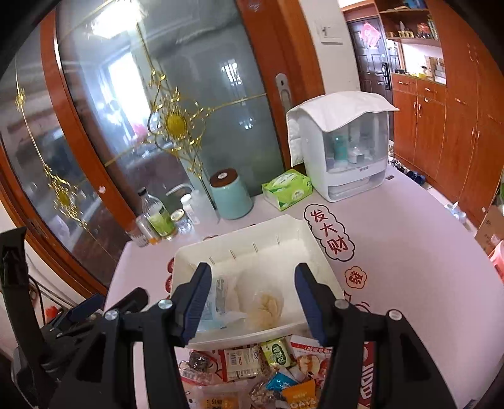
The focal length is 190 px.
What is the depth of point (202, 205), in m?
0.57
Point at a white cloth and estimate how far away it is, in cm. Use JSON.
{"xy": [331, 111], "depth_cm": 37.7}
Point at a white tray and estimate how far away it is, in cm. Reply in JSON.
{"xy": [266, 252], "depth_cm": 48.1}
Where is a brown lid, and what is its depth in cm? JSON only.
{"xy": [224, 176], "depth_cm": 56.2}
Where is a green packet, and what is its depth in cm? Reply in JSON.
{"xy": [291, 186], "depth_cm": 56.4}
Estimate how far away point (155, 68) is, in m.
0.39
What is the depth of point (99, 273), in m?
0.87
